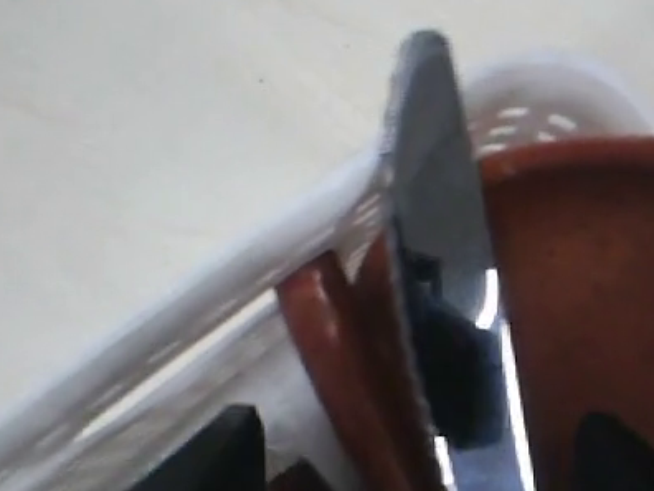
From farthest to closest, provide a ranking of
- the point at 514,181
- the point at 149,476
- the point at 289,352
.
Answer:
the point at 289,352
the point at 514,181
the point at 149,476

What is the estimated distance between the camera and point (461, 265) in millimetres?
115

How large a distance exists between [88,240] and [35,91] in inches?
1.56

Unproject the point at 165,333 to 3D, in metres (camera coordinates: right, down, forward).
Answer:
(-0.039, 0.021, 0.200)

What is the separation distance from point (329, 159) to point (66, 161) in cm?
6.4

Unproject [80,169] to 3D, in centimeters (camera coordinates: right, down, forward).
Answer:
(-6.0, -1.8, 20.6)

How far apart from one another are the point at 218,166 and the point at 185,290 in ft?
0.105

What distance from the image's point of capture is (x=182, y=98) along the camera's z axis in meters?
0.210

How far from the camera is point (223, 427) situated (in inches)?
4.43

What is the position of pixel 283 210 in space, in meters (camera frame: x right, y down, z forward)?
(-0.011, -0.009, 0.205)

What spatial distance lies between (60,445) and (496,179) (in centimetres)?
12.9

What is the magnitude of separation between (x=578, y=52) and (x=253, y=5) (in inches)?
3.40

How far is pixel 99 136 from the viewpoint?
0.682ft

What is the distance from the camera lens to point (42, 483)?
19.5cm

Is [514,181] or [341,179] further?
[341,179]

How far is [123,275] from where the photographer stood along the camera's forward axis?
20.2 centimetres

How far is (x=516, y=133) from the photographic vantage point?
0.209m

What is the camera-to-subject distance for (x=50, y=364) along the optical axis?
7.80 inches

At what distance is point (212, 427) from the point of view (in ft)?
0.372

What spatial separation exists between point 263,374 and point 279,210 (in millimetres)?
41

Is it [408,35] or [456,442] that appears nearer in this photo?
[456,442]

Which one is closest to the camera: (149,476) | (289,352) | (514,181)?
(149,476)

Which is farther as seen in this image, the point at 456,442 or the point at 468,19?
the point at 468,19
